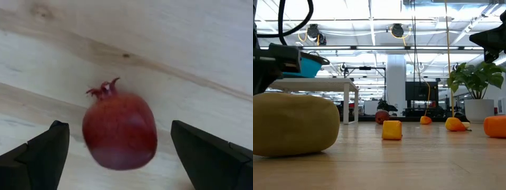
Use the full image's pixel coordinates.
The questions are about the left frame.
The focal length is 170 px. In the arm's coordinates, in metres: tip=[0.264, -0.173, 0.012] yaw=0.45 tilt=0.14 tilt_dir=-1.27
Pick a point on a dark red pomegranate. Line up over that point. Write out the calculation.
Dark red pomegranate: at (120, 131)
Spot straight below the gripper: (120, 126)
Error right in the picture ~ -0.001 m
Error up in the picture ~ 0.006 m (measured parallel to the ground, though from here the point appears below the landing spot)
Picture right, in the arm's axes = (cos(yaw), sin(yaw)) = (cos(0.45), sin(0.45)) = (0.900, 0.435)
Picture up, in the arm's axes = (-sin(yaw), cos(yaw)) = (-0.435, 0.900)
Move = error right * picture right + error up * picture up = -0.001 * (0.900, 0.435) + 0.006 * (-0.435, 0.900) = (-0.004, 0.005) m
Goal = tip + move = (0.264, -0.173) + (-0.004, 0.005) = (0.260, -0.168) m
Length of the move = sqrt((-0.004)**2 + 0.005**2) = 0.006 m
Lined up before the move (within 0.02 m)? 0.006 < 0.02, so yes
